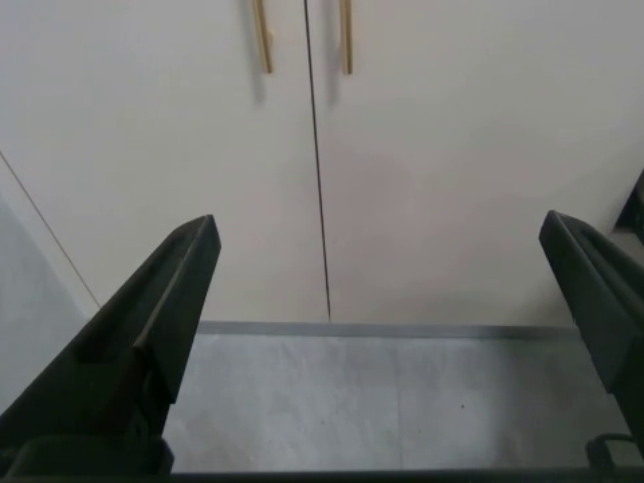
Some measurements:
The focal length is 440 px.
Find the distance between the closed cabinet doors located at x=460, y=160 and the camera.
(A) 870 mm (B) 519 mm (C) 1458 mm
B

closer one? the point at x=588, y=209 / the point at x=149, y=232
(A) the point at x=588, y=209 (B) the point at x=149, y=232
A

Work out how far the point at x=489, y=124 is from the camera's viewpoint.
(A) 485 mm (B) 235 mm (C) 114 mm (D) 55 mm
A

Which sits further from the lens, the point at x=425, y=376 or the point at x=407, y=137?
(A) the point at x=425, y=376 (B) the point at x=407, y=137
A

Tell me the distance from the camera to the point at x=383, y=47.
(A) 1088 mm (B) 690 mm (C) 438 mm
C

